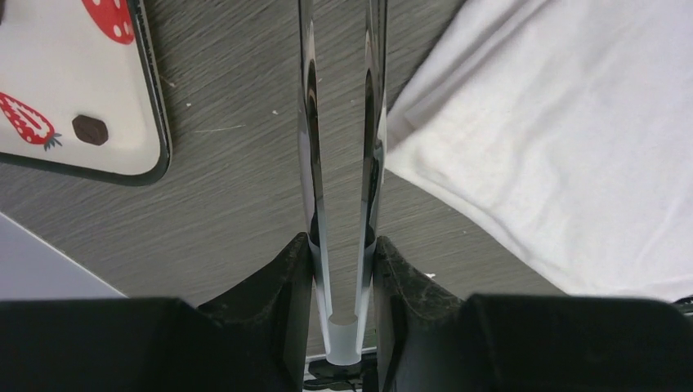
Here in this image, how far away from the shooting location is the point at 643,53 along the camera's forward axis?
15.2 centimetres

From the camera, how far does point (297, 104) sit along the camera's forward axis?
213mm

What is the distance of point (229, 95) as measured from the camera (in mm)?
215

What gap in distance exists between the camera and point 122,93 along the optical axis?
21.9 cm

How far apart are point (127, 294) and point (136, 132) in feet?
0.798

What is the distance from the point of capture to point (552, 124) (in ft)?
0.582

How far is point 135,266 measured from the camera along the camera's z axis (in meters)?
0.355

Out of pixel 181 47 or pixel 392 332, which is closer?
pixel 392 332

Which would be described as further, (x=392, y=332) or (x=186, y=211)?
(x=186, y=211)

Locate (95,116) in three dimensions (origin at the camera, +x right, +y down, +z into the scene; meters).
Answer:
(-0.167, -0.054, 0.232)

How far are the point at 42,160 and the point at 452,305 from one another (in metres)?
0.306

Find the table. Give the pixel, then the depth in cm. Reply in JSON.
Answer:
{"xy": [228, 205], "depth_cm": 27.9}

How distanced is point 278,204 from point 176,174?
7.9cm

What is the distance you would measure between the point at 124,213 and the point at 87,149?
0.239 ft

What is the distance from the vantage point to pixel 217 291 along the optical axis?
366mm

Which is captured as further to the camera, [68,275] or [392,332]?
[68,275]

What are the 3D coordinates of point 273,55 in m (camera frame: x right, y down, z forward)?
(-0.041, -0.080, 0.196)

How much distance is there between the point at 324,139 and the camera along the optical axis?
228 mm
